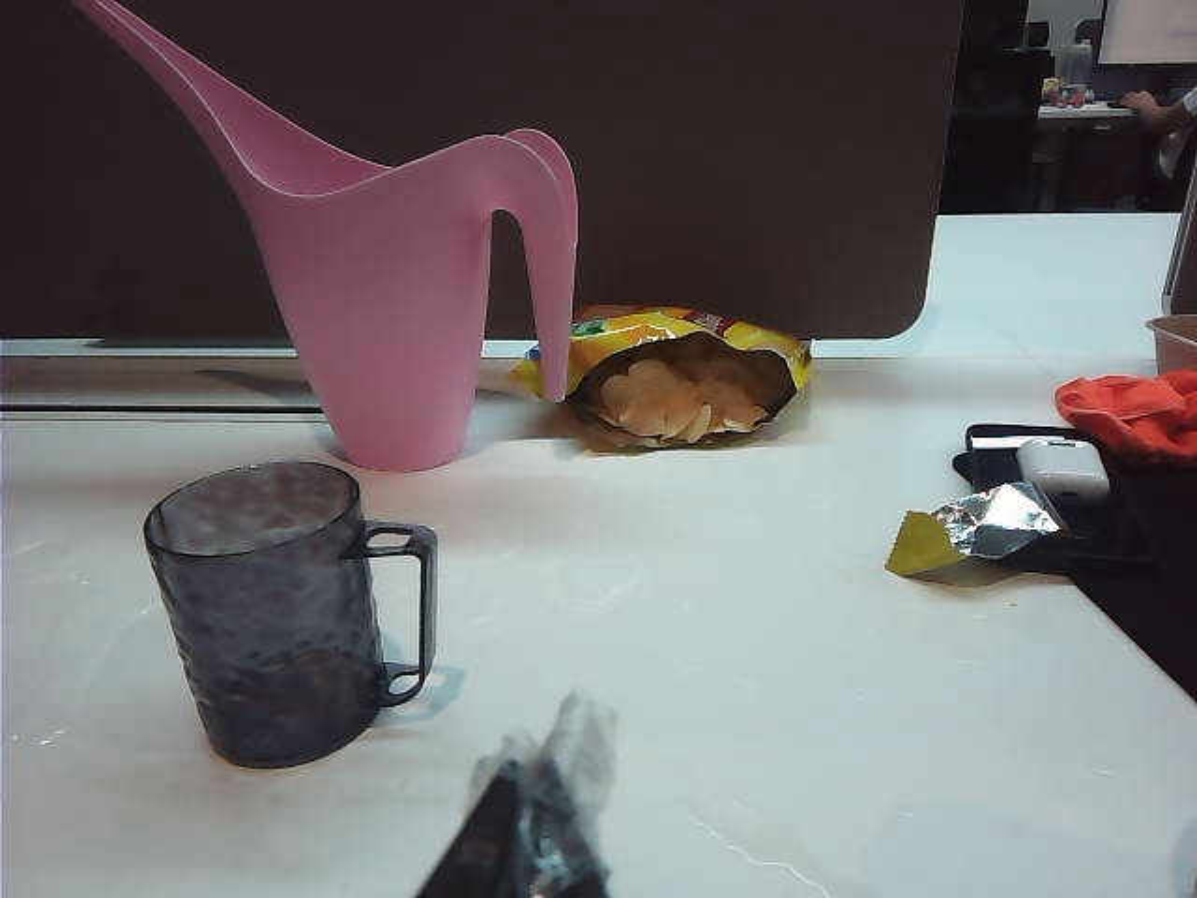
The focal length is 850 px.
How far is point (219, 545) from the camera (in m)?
0.331
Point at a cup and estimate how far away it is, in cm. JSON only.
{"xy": [259, 550], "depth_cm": 29.4}
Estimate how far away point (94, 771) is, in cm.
33.6
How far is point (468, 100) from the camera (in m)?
0.674
